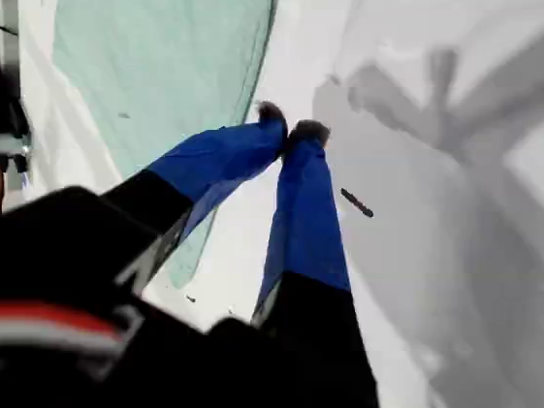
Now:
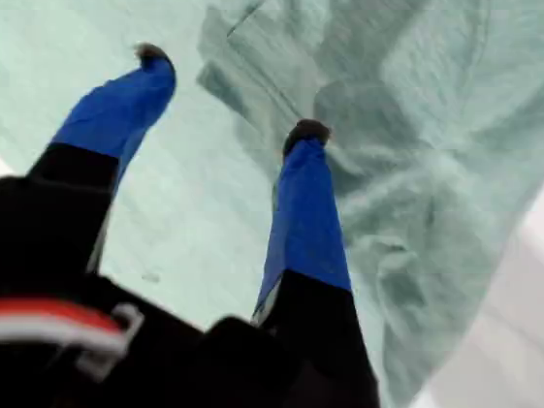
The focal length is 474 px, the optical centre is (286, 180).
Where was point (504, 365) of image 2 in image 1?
[374, 100]
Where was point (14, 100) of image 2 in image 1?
[59, 12]
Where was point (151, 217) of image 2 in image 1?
[127, 74]
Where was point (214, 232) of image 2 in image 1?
[161, 64]
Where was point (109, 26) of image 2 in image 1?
out of view
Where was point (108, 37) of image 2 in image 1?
out of view
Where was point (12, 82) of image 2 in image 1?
out of view
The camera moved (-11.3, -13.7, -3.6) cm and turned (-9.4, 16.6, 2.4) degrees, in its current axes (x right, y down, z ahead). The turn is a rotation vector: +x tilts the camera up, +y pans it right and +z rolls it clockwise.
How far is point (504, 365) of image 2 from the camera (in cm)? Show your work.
Match in image 1: (374, 100)
Lens distortion: small
Without the rotation = (374, 100) rotated by (9.4, -16.6, -2.4) degrees = (231, 17)
Parallax in y = 17 - 365 = -348 px
Pixels from centre = 17 - 180 = -163 px
Depth = (focal length * move down - pixels from centre * move ahead) / parallax = (474 * (-13.7) - (-163) * (-3.6)) / (-348) = (-6493.8 - 586.8) / (-348) = -7080.6 / (-348) = 20.3 cm
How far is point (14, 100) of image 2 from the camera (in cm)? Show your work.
Match in image 1: (59, 12)
Lens distortion: small
Without the rotation = (59, 12) rotated by (9.4, -16.6, -2.4) degrees = (-189, -119)
Parallax in y = -119 - 100 = -219 px
Pixels from centre = -119 - 180 = -299 px
Depth = (focal length * move down - pixels from centre * move ahead) / parallax = (474 * (-13.7) - (-299) * (-3.6)) / (-219) = (-6493.8 - 1076.4) / (-219) = -7570.2 / (-219) = 34.6 cm
